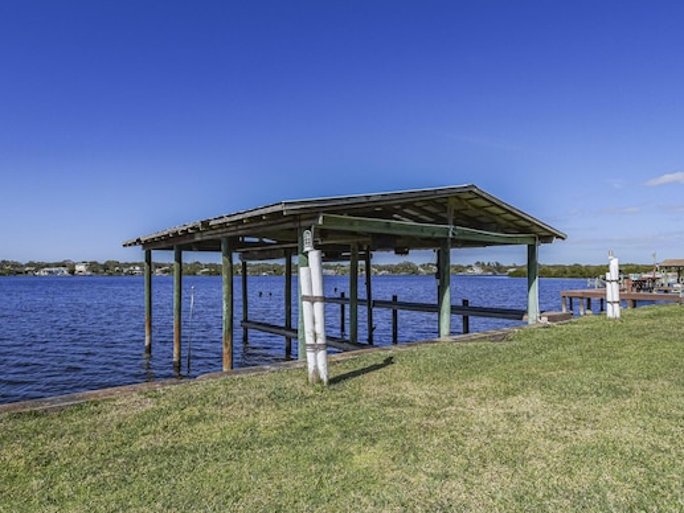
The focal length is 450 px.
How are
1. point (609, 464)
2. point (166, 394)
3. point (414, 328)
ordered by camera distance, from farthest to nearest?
point (414, 328) → point (166, 394) → point (609, 464)

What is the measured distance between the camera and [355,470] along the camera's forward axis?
3652mm

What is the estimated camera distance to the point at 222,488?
332cm

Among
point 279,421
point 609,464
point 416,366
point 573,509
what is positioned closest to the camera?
point 573,509

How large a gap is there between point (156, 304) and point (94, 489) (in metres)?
43.9

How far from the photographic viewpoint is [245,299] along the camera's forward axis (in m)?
23.2

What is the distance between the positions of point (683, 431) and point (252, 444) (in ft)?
13.7

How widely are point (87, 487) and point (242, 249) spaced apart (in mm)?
15387

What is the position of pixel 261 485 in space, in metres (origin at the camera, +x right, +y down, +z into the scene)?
(-0.63, 1.78, 3.36)

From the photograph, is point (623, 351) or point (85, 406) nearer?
point (85, 406)

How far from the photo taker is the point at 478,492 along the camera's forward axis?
10.9ft

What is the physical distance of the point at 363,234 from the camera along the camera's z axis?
13543 millimetres

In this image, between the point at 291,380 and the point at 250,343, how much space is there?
17030 millimetres

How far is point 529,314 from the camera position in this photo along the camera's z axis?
1493 cm

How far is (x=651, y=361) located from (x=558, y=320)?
6.97 meters

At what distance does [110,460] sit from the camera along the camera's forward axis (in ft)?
12.4

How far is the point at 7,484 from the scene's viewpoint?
335cm

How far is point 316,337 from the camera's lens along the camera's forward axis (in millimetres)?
6340

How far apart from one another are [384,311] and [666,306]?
19968 millimetres

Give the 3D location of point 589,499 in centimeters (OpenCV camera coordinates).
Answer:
(176, 174, 324)

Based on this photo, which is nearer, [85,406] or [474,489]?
[474,489]

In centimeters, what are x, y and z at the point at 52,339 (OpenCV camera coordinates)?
(-1391, 398, 2063)
